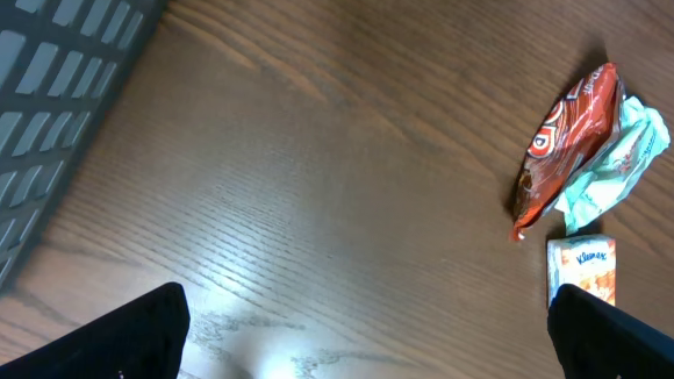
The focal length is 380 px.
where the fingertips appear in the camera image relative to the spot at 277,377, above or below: above
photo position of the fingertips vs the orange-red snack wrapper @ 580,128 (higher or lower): lower
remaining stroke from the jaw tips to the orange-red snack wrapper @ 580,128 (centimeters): 22
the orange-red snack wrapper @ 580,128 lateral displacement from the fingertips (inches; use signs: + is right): +7
